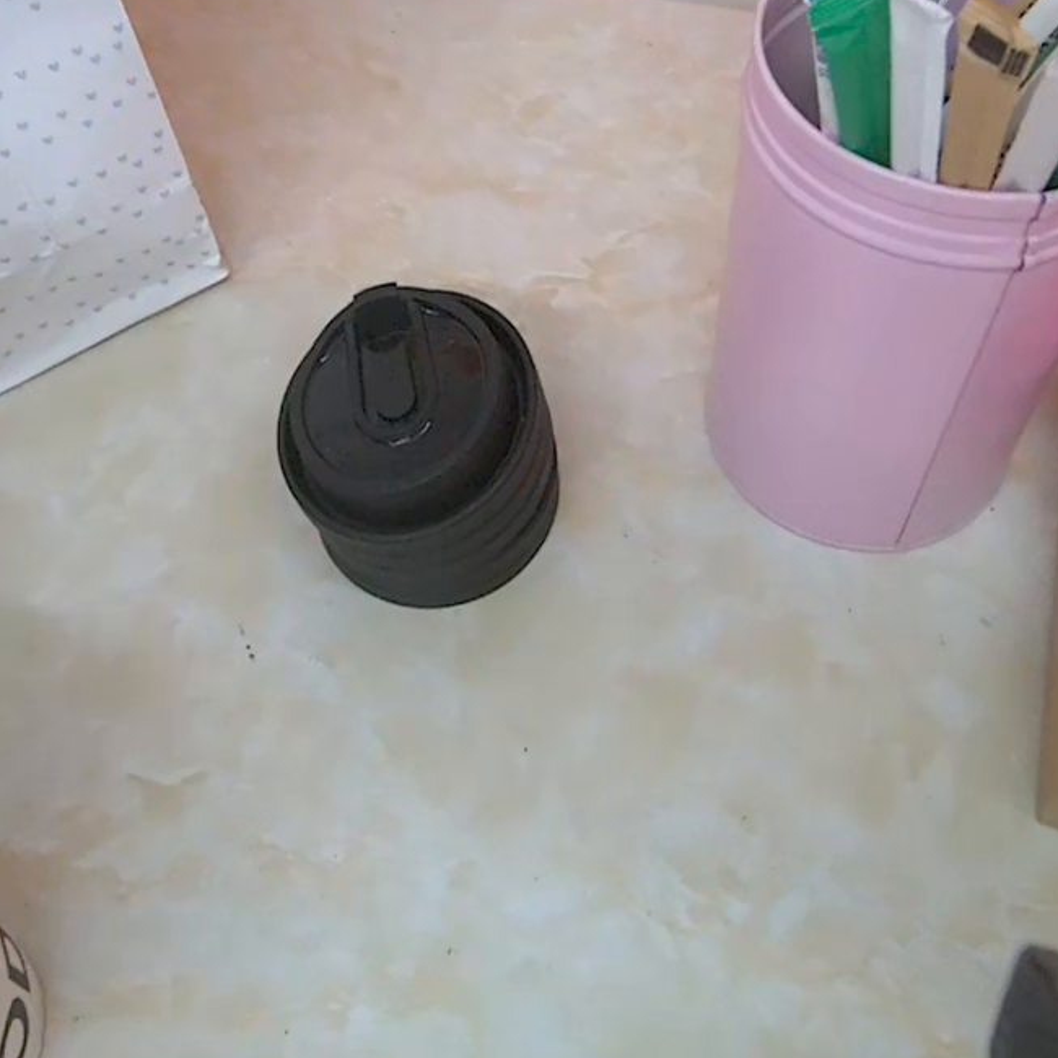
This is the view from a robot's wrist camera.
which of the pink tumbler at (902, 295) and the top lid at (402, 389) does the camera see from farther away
the top lid

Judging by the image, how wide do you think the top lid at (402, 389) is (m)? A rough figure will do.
0.08 m

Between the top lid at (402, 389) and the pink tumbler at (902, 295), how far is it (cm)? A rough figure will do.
15 cm

